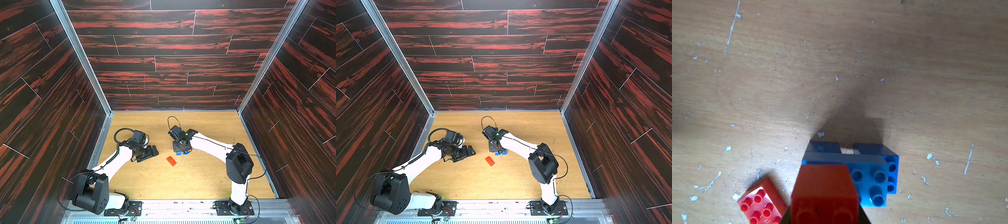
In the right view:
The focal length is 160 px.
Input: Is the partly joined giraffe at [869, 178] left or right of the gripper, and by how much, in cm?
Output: right: 3.5cm
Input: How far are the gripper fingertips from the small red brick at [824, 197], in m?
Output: 0.031m
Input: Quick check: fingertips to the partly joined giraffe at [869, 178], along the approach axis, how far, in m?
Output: 0.023m
